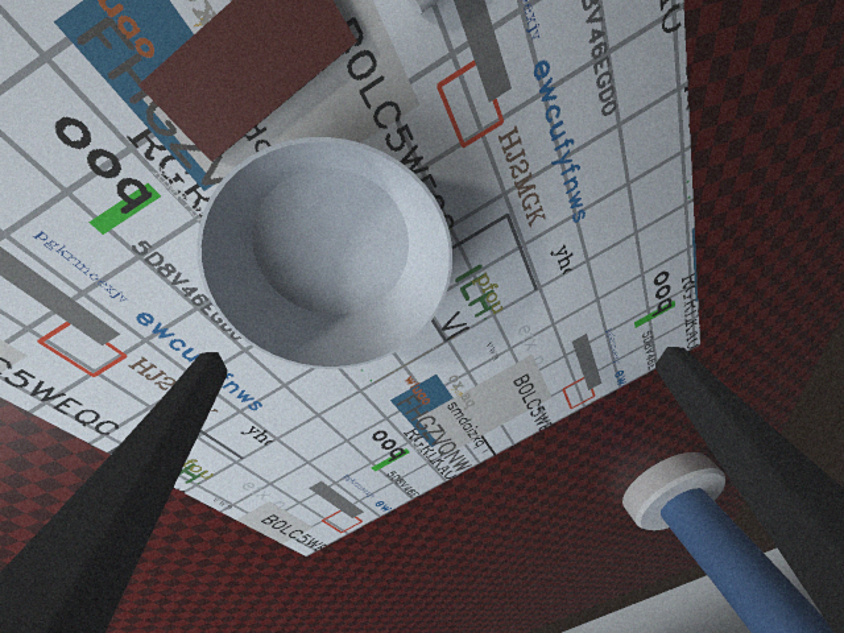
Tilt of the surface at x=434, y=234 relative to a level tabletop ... 68 deg
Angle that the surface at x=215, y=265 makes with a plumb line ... 20 deg
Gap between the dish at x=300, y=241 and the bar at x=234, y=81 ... 0.6 inches
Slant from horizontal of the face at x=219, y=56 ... 0 deg
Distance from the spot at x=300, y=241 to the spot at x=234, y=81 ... 2.2 inches
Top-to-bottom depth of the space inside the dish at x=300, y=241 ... 1.0 inches
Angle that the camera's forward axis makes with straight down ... 33 deg
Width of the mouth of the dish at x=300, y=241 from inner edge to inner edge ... 3.4 inches
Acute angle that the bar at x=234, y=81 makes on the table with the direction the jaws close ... 34 deg
